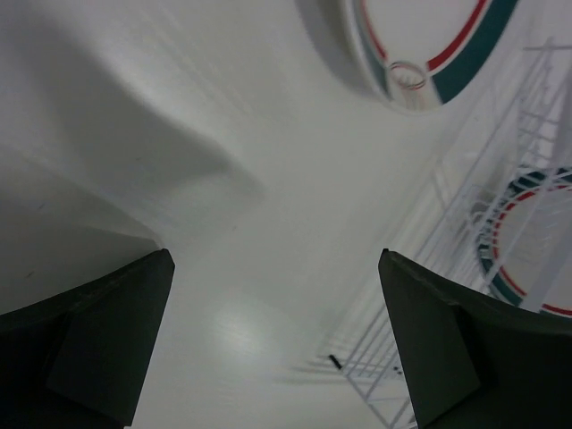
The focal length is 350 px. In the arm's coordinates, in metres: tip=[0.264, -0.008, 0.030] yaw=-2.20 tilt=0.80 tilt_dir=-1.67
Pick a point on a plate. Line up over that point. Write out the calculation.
Plate: at (420, 49)
Where the gripper would land: (229, 229)
Offset right in the picture ≈ 0.144 m
Offset up in the picture ≈ 0.074 m
Picture right, in the arm's axes = (cos(yaw), sin(yaw)) = (cos(-2.20), sin(-2.20)) = (-0.589, -0.808)
Picture up, in the arm's axes = (-sin(yaw), cos(yaw)) = (0.808, -0.589)
Move = offset right * picture right + offset up * picture up = 0.144 * (-0.589, -0.808) + 0.074 * (0.808, -0.589) = (-0.025, -0.160) m
Goal = tip + move = (0.264, -0.008) + (-0.025, -0.160) = (0.239, -0.168) m
Distance to move = sqrt((-0.025)^2 + (-0.160)^2) = 0.162 m
Lined up before moving (within 0.02 m)? 0.162 >= 0.02, so no
